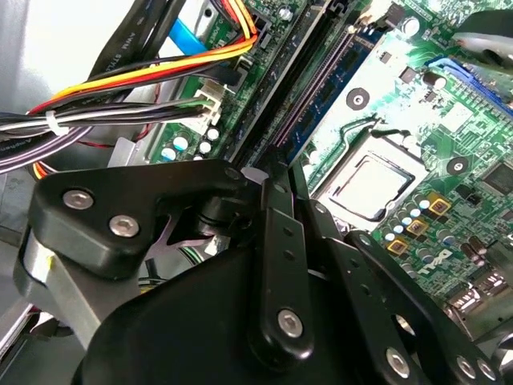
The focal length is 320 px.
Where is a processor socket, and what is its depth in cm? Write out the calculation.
Location: (377, 174)
Edge pixels: (341, 219), (399, 147)
Span in the image = sqrt((399 - 341)**2 + (219 - 147)**2) = 92 px
Real span ~ 5.4 cm
Depth = focal length * real span / span in the image = 320 * 5.4 / 92 = 18.8 cm
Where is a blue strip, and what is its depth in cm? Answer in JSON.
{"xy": [186, 40], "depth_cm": 11.5}
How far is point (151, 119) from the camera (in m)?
0.124
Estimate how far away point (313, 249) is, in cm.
11.0
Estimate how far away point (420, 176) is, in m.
0.181
